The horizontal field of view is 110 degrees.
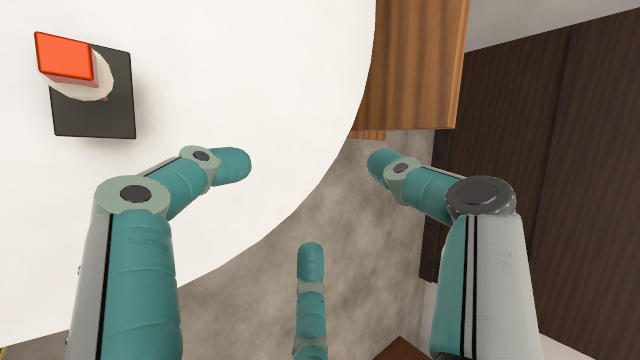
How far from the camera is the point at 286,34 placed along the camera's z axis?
42.0 cm

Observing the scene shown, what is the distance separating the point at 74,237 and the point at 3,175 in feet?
0.302

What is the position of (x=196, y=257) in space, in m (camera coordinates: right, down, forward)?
(-0.205, 0.128, 0.375)

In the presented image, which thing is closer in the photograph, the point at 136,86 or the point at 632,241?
the point at 136,86

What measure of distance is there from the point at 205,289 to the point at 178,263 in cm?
92.9

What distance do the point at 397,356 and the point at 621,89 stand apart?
109.07 inches

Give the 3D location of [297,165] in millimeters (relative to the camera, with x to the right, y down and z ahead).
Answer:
(-47, -30, 476)

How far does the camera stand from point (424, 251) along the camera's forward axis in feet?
8.382

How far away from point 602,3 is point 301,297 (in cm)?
287.3

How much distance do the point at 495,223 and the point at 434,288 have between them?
322.1cm

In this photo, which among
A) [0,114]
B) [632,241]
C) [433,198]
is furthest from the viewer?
[632,241]

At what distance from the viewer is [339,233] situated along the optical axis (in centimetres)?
167.8

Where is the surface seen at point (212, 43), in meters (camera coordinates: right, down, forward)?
(-0.165, -0.209, 0.347)

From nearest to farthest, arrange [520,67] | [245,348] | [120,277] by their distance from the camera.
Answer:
[120,277], [245,348], [520,67]

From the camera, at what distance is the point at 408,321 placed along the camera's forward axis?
263.0cm

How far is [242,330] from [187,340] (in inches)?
11.15

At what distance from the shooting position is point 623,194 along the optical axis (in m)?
1.509

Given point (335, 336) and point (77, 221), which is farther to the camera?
point (335, 336)

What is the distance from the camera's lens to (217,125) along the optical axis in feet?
1.206

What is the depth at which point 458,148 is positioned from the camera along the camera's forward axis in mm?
2262

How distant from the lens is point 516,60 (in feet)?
6.187

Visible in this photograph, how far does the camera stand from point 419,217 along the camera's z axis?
2.444 metres

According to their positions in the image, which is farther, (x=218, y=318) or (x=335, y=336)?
(x=335, y=336)
